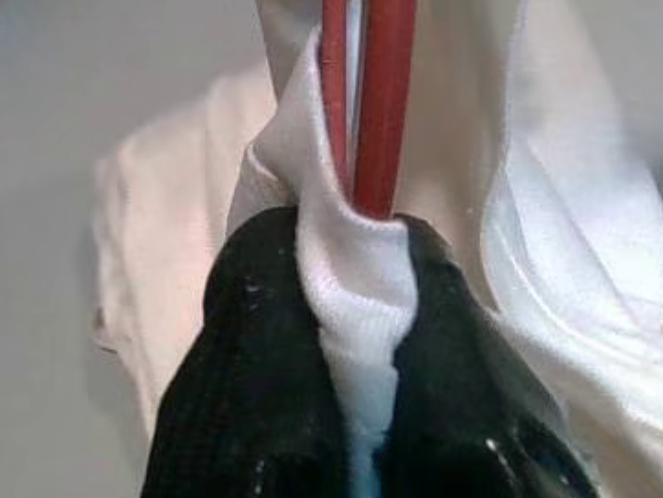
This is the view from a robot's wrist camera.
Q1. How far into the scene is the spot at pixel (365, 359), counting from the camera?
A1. about 65 mm

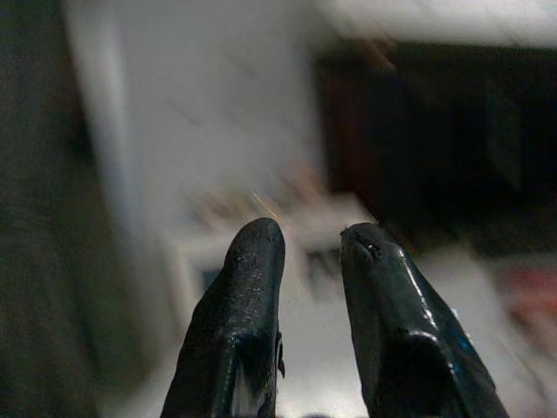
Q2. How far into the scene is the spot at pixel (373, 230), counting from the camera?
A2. about 82 mm

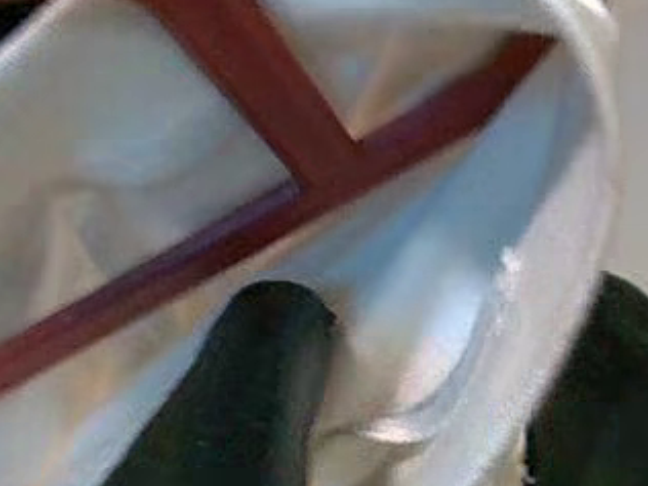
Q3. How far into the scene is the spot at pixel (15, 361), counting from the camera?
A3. about 108 mm

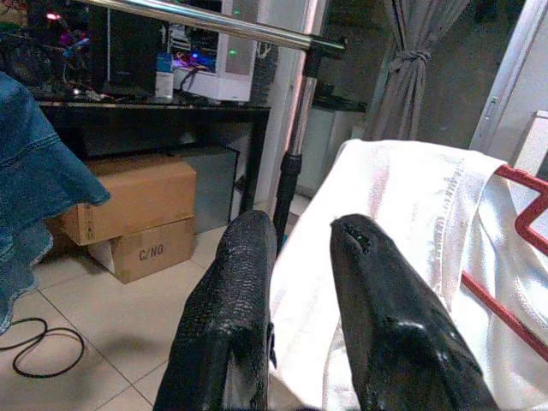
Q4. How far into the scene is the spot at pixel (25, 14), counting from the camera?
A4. about 1072 mm

